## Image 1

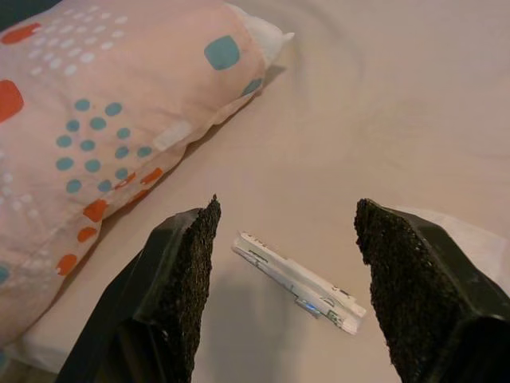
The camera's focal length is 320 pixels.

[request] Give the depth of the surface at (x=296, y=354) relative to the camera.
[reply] It's about 28.6 cm away.
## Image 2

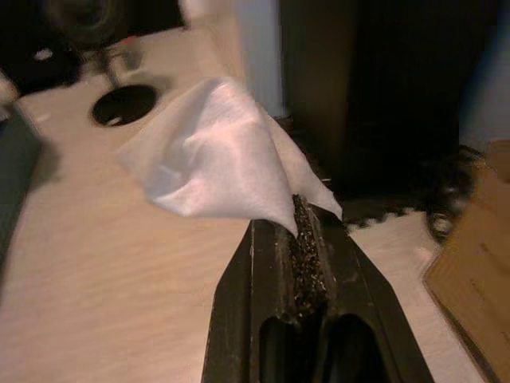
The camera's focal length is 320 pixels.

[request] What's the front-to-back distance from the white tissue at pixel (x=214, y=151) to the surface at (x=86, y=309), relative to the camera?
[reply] 81.3 cm behind.
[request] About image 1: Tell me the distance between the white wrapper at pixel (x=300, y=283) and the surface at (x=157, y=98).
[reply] Approximately 25.0 cm.
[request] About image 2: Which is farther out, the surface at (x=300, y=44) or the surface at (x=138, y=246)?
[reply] The surface at (x=138, y=246) sits farther back.
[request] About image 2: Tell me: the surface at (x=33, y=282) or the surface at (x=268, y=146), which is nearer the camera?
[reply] The surface at (x=268, y=146) is in front.
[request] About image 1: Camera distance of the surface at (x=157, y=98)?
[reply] About 36.1 cm from the camera.
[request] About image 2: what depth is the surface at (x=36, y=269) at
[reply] Approximately 103.6 cm.
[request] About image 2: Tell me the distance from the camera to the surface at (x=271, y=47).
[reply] 98.5 cm or so.
